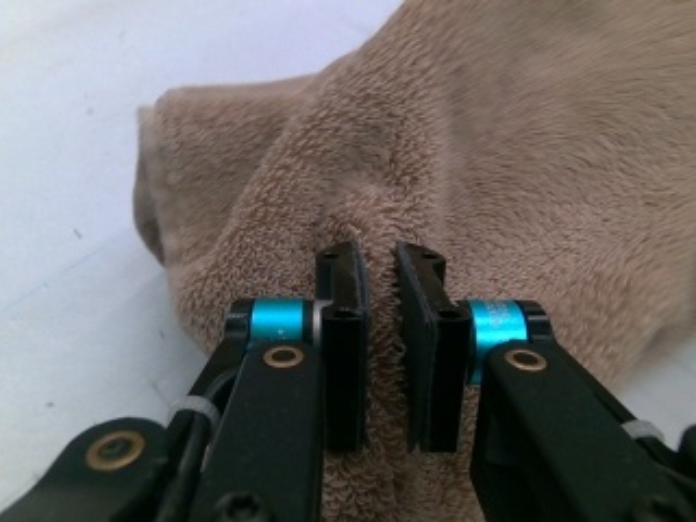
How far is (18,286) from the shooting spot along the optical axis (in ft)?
0.533

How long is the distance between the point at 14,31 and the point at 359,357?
27.6cm

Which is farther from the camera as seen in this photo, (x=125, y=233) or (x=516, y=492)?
(x=125, y=233)

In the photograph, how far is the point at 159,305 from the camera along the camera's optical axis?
16.5 centimetres

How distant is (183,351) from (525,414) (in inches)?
4.85

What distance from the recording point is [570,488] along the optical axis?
0.050 metres

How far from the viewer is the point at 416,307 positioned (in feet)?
0.286

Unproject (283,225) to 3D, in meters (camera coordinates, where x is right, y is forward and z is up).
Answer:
(-0.014, 0.102, 0.008)

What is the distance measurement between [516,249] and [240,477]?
0.092 metres

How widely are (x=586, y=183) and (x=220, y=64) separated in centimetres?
19.1

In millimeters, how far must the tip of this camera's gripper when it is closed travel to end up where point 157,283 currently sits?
93

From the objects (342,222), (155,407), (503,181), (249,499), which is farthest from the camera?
(155,407)

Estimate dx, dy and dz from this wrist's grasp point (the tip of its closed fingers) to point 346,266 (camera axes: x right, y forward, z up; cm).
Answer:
(-0.6, -2.1, 0.6)

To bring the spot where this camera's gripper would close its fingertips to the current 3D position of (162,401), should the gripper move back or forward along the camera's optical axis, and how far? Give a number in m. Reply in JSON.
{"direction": "forward", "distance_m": 0.033}

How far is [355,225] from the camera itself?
0.103 m

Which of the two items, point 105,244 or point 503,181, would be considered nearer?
point 503,181

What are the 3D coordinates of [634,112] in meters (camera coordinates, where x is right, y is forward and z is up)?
(0.079, 0.133, 0.041)

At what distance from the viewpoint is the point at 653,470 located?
0.171 ft

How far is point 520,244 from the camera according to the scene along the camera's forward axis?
0.120m

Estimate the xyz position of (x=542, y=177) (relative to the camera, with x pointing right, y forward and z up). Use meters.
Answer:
(0.051, 0.126, 0.022)

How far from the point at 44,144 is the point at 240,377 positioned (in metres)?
0.191

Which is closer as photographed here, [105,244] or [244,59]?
[105,244]

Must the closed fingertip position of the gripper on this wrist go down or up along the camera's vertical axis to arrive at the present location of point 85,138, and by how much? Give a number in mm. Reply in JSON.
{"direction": "up", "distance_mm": 62}

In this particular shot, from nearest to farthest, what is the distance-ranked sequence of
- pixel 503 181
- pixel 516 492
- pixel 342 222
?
pixel 516 492
pixel 342 222
pixel 503 181

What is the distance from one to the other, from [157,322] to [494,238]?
114 millimetres

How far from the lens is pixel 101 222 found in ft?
0.593

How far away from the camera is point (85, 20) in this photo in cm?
25.1
